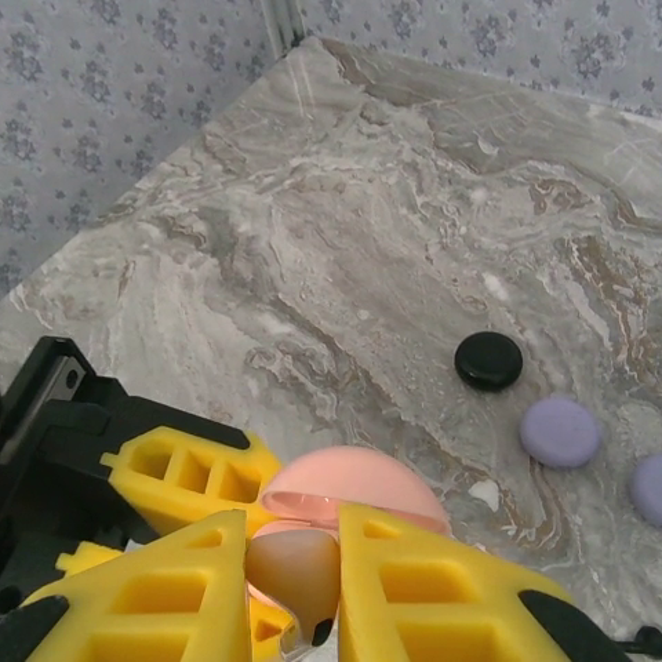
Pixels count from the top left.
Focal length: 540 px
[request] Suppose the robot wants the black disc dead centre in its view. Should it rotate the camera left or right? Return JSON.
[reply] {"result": "right"}
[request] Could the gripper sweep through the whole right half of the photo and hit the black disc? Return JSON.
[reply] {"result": "yes"}
